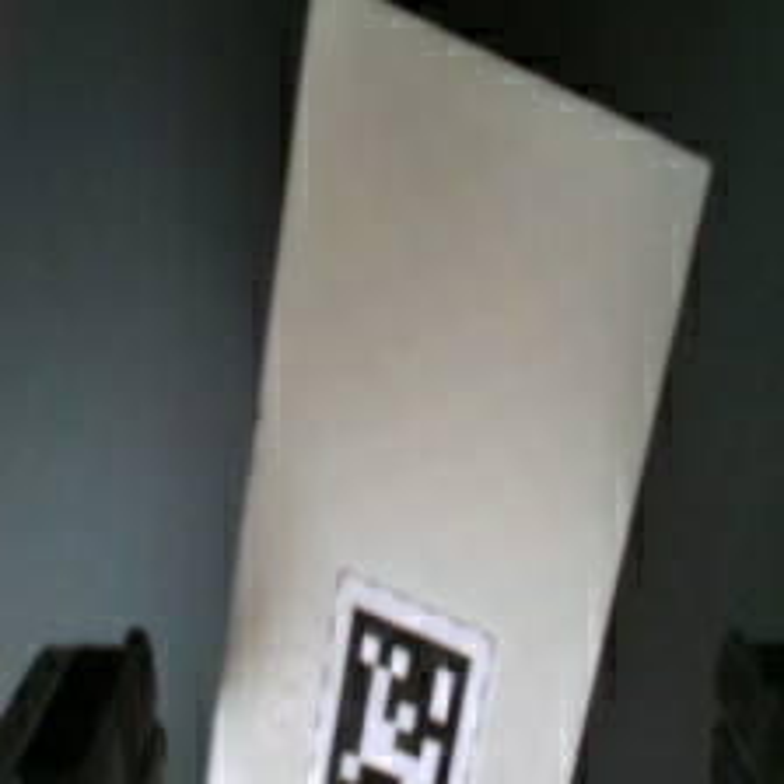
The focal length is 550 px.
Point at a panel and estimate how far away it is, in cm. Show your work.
Position in the image: (456, 386)
Edges: (265, 388), (650, 439)
Apparent span = √((650 - 265)² + (439 - 388)²) = 388 px
Actual span ≈ 6.0 cm
Distance = focal length · actual span / apparent span = 550 · 6.0 / 388 = 8.5 cm
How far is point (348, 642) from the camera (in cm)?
9.1
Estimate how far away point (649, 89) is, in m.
0.108
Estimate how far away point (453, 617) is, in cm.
9.0
